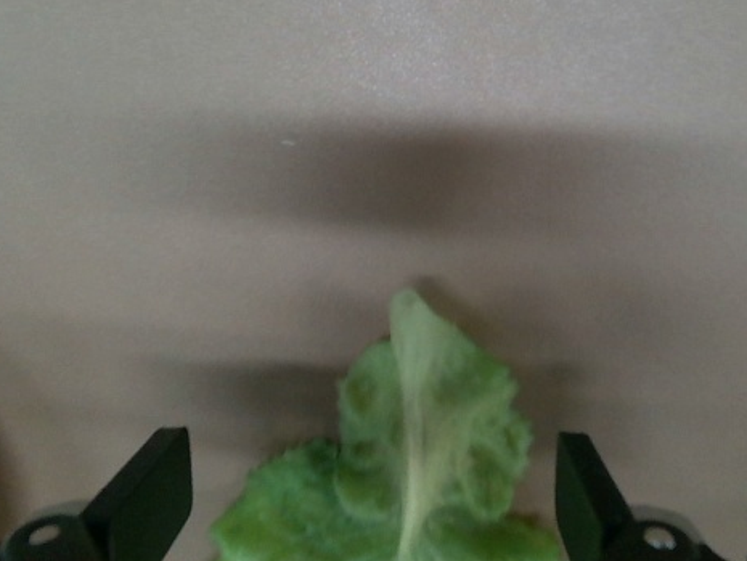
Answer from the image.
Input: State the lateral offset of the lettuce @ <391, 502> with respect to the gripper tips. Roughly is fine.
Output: right by 2mm
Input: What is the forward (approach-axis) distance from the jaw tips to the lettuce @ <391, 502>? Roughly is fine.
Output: 25mm
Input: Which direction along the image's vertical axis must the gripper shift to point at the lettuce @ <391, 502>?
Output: down
